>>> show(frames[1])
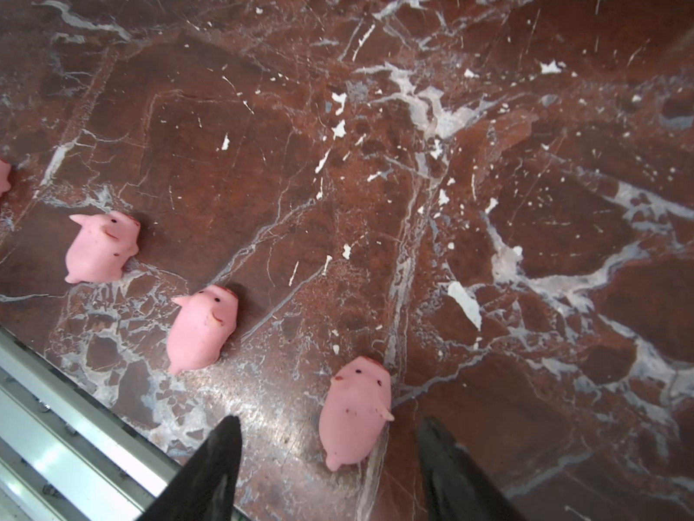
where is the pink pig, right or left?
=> left
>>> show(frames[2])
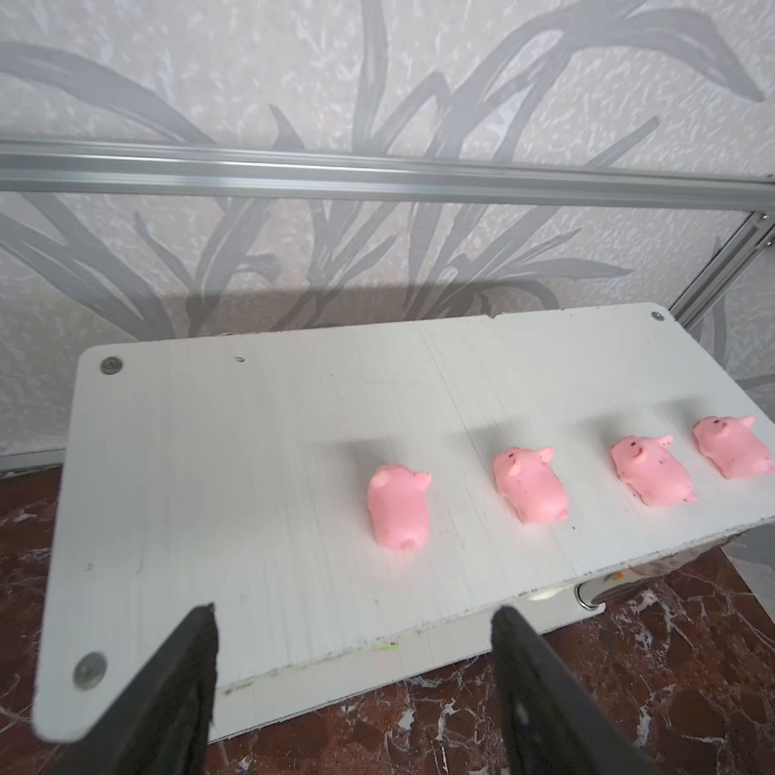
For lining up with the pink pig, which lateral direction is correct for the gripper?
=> right
